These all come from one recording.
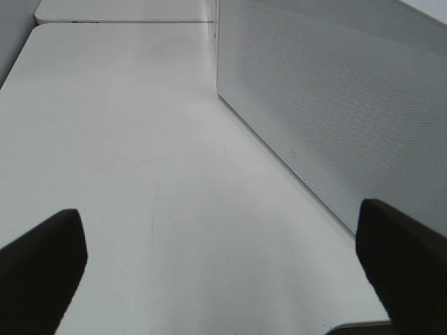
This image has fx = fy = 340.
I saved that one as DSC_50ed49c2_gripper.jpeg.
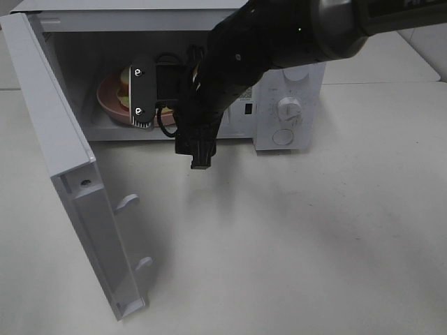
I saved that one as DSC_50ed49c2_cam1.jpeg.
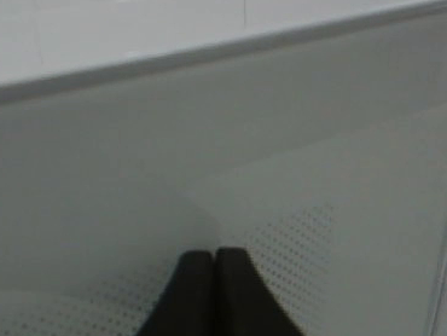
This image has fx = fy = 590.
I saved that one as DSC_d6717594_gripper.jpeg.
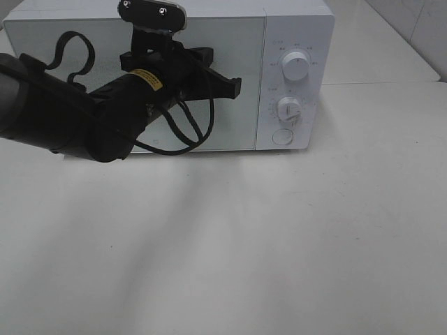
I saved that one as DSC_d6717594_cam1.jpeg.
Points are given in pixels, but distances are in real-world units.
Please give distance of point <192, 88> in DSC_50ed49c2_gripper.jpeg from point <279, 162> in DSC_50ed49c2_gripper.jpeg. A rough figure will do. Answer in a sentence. Taking depth into account, point <192, 88> in DSC_50ed49c2_gripper.jpeg and point <279, 162> in DSC_50ed49c2_gripper.jpeg are 8 inches apart.
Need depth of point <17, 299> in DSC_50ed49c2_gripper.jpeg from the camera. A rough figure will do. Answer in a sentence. The distance from the camera to point <17, 299> in DSC_50ed49c2_gripper.jpeg comes out to 3 inches.
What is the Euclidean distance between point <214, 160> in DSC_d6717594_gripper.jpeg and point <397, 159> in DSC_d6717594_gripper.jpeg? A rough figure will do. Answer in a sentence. Going straight from point <214, 160> in DSC_d6717594_gripper.jpeg to point <397, 159> in DSC_d6717594_gripper.jpeg covers 2 inches.
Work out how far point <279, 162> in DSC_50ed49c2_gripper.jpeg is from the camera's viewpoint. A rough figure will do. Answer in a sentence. Point <279, 162> in DSC_50ed49c2_gripper.jpeg has a depth from the camera of 18 inches.
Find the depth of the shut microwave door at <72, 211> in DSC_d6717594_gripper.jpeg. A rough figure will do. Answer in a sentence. Along the camera's viewing axis, the shut microwave door at <72, 211> in DSC_d6717594_gripper.jpeg is 4 inches out.
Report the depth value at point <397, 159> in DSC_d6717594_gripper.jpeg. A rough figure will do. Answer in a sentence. The estimated depth of point <397, 159> in DSC_d6717594_gripper.jpeg from the camera is 6 inches.
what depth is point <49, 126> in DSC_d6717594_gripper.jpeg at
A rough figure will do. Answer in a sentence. Seen from the camera, point <49, 126> in DSC_d6717594_gripper.jpeg lies at a depth of 4 inches.
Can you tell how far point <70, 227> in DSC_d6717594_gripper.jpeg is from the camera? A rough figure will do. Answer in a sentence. In camera coordinates, point <70, 227> in DSC_d6717594_gripper.jpeg has a depth of 4 inches.
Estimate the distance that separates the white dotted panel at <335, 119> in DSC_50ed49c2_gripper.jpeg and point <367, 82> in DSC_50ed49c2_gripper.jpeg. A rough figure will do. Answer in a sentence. The distance of the white dotted panel at <335, 119> in DSC_50ed49c2_gripper.jpeg from point <367, 82> in DSC_50ed49c2_gripper.jpeg is about 2 inches.
